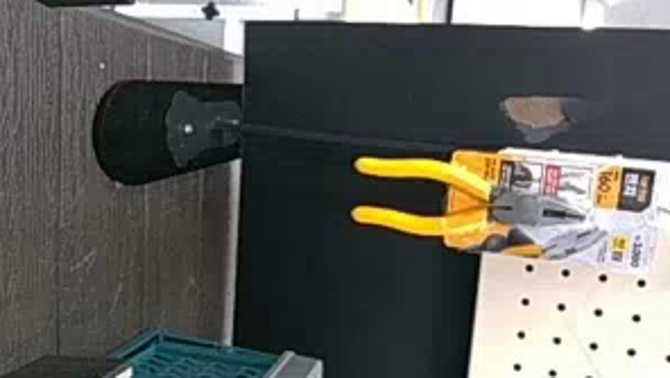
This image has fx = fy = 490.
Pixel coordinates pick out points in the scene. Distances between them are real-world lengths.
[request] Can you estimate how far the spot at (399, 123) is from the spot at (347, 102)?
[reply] ~7.3 centimeters
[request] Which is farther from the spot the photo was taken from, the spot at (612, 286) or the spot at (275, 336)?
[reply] the spot at (275, 336)
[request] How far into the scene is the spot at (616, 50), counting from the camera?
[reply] ~51.7 centimeters
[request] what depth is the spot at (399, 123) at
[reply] ~60.4 centimeters
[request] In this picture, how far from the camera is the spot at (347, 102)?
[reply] ~62.4 centimeters
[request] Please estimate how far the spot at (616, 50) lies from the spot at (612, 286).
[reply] ~26.5 centimeters
